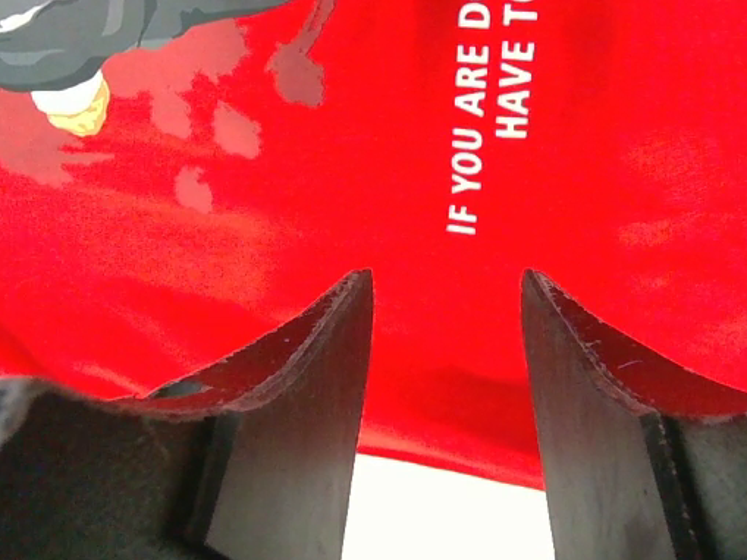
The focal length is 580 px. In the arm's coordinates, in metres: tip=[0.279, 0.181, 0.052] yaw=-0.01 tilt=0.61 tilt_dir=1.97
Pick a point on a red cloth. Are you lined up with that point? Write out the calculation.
Red cloth: at (705, 181)
Spot straight below the gripper: (472, 244)
Gap right in the image ≈ 0.064 m
Gap up in the image ≈ 0.025 m
Image right, in the arm's axes = (cos(yaw), sin(yaw)) = (cos(-0.01), sin(-0.01)) = (1.000, -0.010)
Image up, in the arm's axes = (-sin(yaw), cos(yaw)) = (0.010, 1.000)
Move = gap right × image right + gap up × image up = 0.064 × (1.000, -0.010) + 0.025 × (0.010, 1.000) = (0.064, 0.024) m
Target = tip + move = (0.279, 0.181) + (0.064, 0.024) = (0.343, 0.205) m
Distance to move = √(0.064² + 0.024²) = 0.068 m
Lined up (within 0.02 m)? 0.068 ≥ 0.02, so no
